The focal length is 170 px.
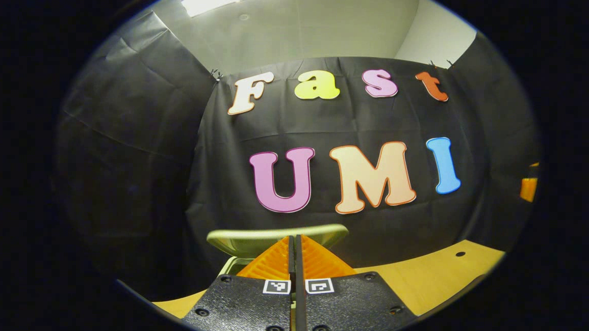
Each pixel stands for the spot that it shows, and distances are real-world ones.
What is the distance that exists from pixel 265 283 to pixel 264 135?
2.349 ft

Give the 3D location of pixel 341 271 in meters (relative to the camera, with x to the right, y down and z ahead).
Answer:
(0.031, 0.080, 0.083)

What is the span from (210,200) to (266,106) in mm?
607

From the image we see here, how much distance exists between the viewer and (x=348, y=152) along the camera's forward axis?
0.62m

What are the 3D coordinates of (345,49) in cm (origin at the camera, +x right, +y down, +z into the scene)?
(68.8, -177.3, 158.7)

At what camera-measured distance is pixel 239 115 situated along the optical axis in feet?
2.59

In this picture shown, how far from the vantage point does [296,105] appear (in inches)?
28.73

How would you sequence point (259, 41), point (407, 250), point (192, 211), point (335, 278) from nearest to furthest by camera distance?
point (335, 278) → point (407, 250) → point (192, 211) → point (259, 41)

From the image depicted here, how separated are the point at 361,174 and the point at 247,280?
0.60 meters

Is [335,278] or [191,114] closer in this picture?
[335,278]

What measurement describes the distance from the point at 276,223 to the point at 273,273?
1.984 feet

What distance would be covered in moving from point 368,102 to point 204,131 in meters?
0.87

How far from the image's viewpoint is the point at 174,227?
22.03 inches

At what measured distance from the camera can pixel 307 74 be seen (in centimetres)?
76.8

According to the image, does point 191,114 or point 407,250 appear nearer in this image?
point 407,250

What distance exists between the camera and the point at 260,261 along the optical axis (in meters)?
0.10

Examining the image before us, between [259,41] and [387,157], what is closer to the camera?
[387,157]

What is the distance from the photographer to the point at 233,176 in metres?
0.73

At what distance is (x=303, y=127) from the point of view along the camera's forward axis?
69.4cm

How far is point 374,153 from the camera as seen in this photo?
23.63 inches

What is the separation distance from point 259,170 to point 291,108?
14.20 inches

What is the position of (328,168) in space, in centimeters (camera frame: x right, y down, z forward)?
(13.4, 1.5, 63.1)

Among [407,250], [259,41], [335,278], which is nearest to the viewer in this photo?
[335,278]
